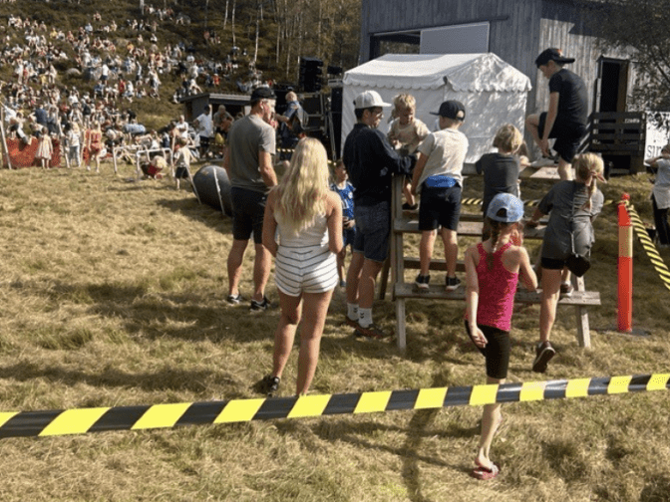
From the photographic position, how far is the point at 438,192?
19.8 feet

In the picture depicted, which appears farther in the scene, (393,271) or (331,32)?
(331,32)

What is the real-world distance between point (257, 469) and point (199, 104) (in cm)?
2908

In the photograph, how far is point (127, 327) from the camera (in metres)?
6.23

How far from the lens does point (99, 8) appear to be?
6546 cm

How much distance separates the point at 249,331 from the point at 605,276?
5.65 m

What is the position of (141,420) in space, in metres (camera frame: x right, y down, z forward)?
(-0.72, 0.63, 2.56)

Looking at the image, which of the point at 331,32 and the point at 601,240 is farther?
the point at 331,32

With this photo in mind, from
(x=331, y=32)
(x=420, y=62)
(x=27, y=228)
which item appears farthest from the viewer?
(x=331, y=32)

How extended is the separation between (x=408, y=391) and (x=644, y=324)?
17.8 feet

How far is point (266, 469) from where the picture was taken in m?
4.00

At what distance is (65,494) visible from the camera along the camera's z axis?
357 cm

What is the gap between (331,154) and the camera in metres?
20.8

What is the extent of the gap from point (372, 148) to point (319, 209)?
1721 mm

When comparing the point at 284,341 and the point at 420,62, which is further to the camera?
the point at 420,62

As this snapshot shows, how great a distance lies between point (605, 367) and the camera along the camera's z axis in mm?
6155

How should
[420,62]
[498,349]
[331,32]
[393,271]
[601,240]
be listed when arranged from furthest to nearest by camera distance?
[331,32]
[420,62]
[601,240]
[393,271]
[498,349]

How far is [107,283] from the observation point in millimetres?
7529

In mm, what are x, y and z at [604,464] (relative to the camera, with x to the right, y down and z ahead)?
(1658, 1316, 4403)

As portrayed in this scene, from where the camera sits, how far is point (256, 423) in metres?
4.51

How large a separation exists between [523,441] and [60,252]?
6.20 meters

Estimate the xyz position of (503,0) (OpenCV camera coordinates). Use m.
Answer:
(4.67, -6.95, 19.56)

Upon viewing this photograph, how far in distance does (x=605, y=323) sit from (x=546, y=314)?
208 cm
